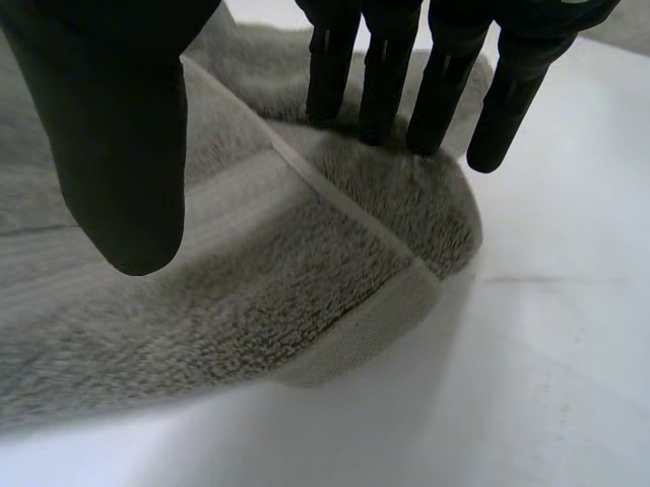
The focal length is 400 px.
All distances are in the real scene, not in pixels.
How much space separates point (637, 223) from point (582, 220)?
36 mm

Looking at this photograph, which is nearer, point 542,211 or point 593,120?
point 542,211

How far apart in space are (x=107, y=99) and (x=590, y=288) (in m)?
0.212

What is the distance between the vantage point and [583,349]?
16.4 cm

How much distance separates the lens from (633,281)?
7.78 inches

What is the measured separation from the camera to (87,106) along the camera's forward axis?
6.1cm

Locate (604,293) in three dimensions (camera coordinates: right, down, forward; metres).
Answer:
(0.135, 0.026, 0.189)

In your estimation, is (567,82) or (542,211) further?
(567,82)

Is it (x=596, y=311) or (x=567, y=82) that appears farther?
(x=567, y=82)

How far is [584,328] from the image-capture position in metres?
0.172

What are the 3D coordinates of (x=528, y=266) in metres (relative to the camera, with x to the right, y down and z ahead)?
(0.101, 0.013, 0.194)

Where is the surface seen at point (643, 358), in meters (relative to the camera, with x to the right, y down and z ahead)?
(0.135, 0.050, 0.166)

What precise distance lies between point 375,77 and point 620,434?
0.154 metres

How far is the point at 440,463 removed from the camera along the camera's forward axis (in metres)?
0.133

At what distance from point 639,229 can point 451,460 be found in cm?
18.9

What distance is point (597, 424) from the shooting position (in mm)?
143

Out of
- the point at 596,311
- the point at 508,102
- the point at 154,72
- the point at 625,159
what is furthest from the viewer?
the point at 625,159

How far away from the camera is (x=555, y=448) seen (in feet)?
0.446

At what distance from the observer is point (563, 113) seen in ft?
1.074

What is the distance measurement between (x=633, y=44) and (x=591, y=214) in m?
0.403

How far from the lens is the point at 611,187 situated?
0.260 meters

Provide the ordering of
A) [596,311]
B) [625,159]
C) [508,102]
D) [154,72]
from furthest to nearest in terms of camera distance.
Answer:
[625,159] → [596,311] → [508,102] → [154,72]

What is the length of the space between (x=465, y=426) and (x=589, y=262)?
0.121 m
